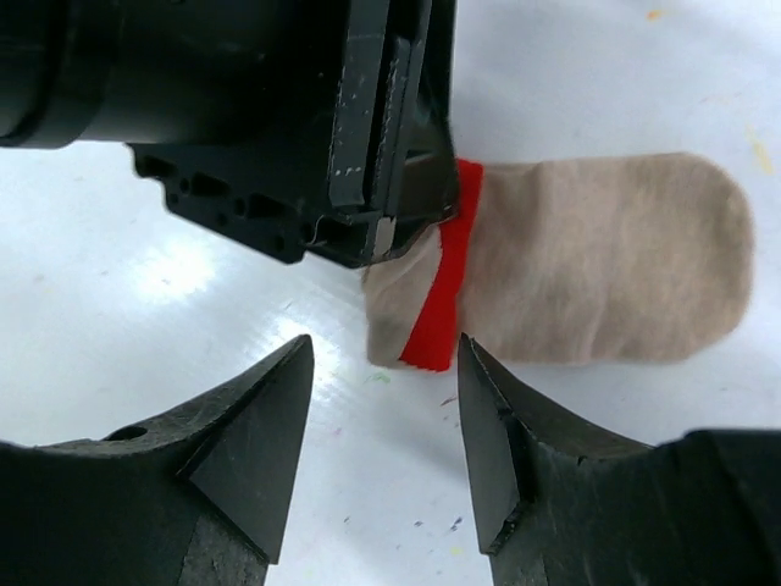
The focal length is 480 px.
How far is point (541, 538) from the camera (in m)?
0.063
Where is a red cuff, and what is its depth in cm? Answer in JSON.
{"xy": [430, 348], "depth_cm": 18.7}
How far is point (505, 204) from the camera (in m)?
0.190
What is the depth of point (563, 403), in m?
0.195
